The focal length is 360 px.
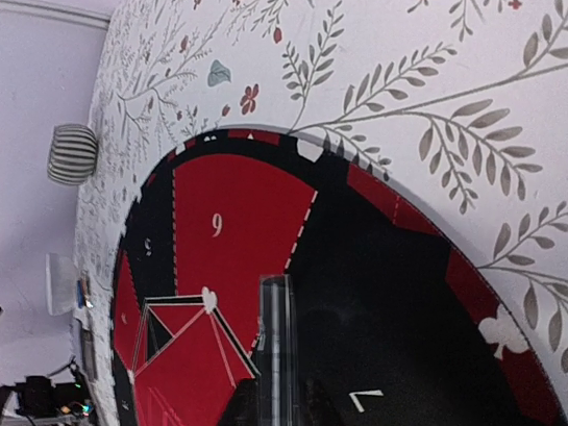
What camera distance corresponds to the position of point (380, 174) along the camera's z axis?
11.5 cm

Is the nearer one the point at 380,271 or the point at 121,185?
the point at 380,271

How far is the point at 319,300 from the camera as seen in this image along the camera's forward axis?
0.130 meters

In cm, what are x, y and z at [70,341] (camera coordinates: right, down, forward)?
(-55.1, 33.4, 76.6)

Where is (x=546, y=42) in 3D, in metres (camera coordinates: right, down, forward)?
(0.072, -0.046, 0.071)

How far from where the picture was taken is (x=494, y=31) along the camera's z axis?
0.083 metres

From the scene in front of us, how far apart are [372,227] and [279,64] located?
0.093 metres

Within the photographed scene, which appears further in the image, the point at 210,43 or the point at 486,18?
the point at 210,43

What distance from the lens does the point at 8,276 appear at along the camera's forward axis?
25.19 inches

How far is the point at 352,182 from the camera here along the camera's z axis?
12.1 cm

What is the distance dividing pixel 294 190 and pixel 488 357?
0.095 meters

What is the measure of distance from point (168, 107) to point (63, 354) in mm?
828

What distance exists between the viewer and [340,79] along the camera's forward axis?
13.0cm

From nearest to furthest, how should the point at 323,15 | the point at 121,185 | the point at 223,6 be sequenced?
the point at 323,15
the point at 223,6
the point at 121,185

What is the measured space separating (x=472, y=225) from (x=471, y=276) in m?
0.014

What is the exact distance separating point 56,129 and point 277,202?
0.487 meters

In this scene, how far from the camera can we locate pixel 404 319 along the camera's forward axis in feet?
0.335

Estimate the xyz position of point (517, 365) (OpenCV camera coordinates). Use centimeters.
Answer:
(6.1, 4.0, 7.3)

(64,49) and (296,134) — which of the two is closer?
(296,134)

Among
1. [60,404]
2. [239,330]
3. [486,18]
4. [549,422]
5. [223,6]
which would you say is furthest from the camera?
[60,404]

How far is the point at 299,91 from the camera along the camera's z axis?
5.83 inches

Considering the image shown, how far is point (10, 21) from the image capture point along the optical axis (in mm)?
512

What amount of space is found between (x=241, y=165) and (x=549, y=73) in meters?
0.139
